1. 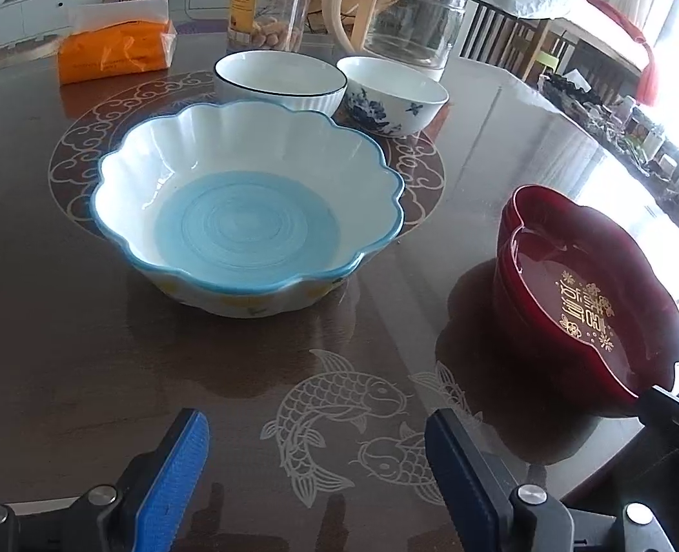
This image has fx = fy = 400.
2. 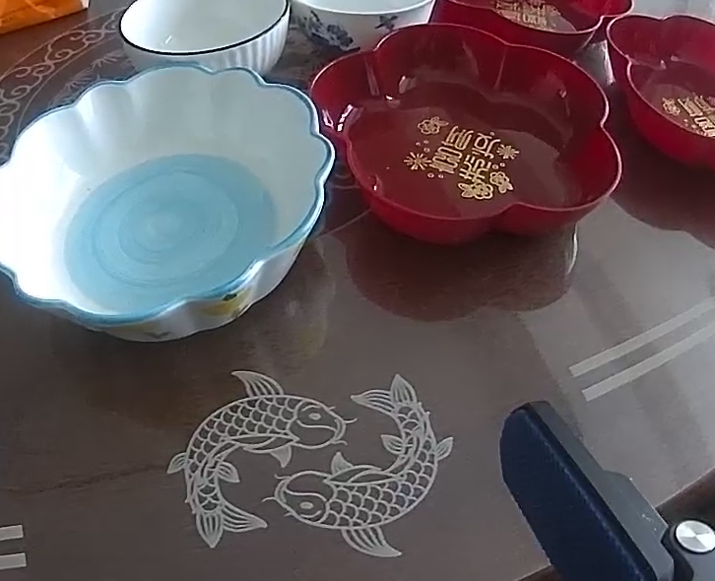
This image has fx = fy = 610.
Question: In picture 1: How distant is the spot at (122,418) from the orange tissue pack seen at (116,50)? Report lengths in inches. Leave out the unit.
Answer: 16.9

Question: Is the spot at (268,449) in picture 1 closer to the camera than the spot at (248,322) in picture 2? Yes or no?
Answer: Yes.

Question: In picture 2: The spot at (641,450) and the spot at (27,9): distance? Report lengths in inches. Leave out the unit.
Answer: 22.6

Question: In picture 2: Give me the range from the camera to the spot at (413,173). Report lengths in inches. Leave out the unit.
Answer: 13.4

